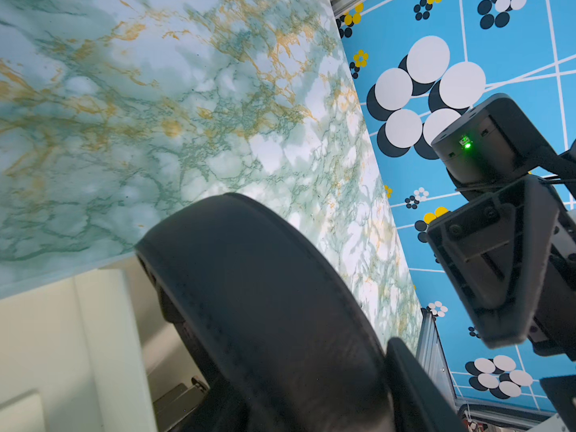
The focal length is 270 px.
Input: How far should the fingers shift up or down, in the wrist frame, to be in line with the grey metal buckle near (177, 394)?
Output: 97 mm down
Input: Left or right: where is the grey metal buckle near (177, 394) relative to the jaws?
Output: left
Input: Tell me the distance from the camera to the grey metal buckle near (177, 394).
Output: 175 mm
